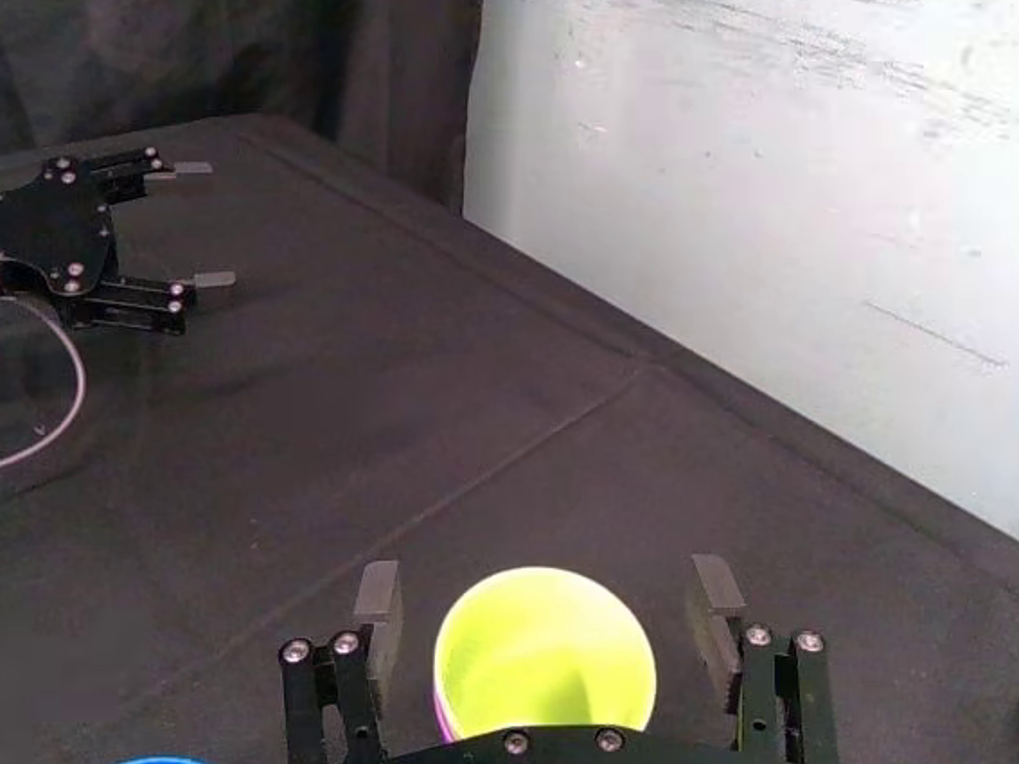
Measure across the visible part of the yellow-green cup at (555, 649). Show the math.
Physical size ≈ 6.6 cm
Opposite edges: (436, 657), (649, 644)
Size in the image = √((649 − 436)² + (657 − 644)²) = 213 px
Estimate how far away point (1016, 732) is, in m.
0.289
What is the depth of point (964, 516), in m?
0.381
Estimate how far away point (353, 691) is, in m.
0.144
